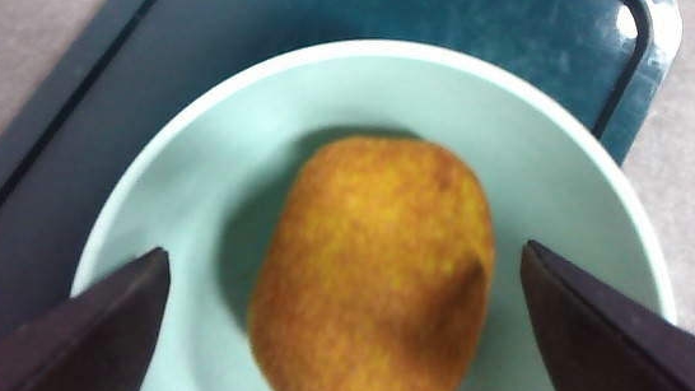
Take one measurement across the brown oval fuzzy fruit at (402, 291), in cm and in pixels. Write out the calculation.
Actual size: about 5.4 cm
Edges: (267, 250), (485, 316)
Size in pixels = sqrt((485 - 267)^2 + (316 - 250)^2) = 228 px
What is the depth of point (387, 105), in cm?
14.7
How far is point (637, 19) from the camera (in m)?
0.197
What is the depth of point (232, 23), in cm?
18.7
